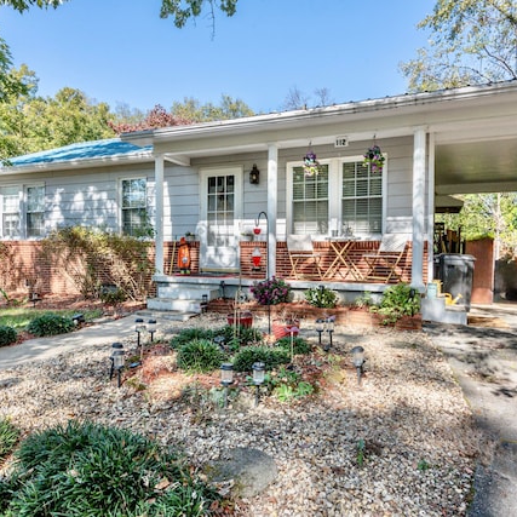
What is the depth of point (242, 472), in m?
2.131
